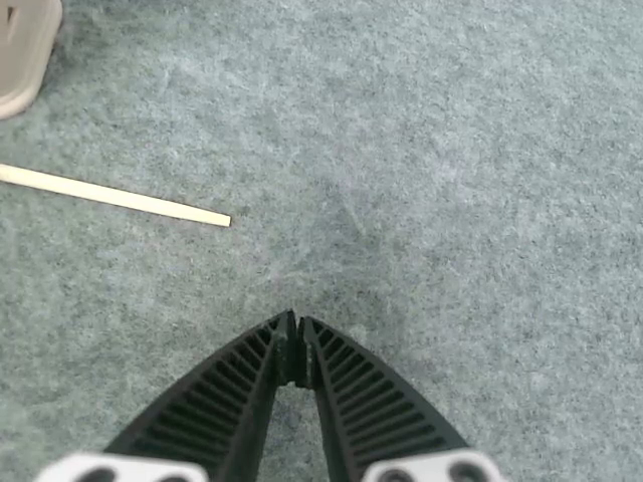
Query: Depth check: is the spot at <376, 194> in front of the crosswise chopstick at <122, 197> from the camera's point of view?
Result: no
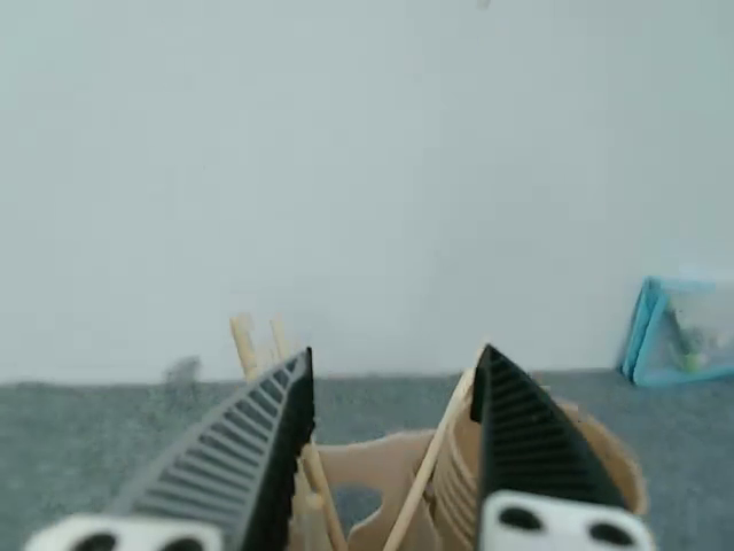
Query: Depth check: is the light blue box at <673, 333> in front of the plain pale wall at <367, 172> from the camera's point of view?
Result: no
